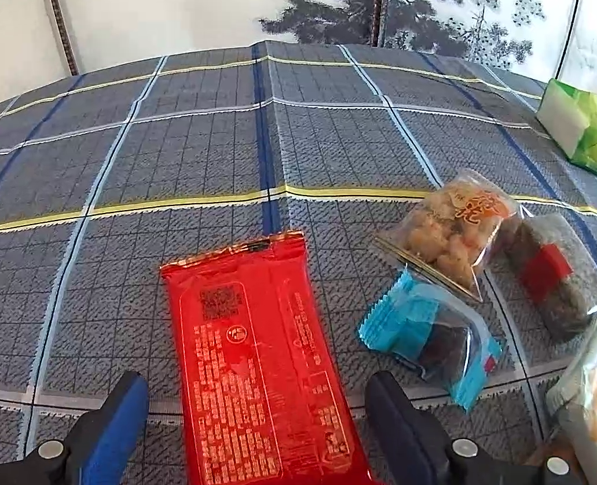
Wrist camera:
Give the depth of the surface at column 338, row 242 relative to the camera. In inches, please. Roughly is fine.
7 inches from the camera.
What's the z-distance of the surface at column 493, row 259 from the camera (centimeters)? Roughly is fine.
Roughly 17 centimeters from the viewpoint.
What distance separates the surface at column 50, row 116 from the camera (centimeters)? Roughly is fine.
Close to 27 centimeters.
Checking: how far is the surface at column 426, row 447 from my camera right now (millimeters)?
About 71 millimeters from the camera.
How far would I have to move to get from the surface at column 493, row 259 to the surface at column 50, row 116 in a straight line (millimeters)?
Best guess: 382 millimeters.
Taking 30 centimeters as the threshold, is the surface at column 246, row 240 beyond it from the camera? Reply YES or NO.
NO
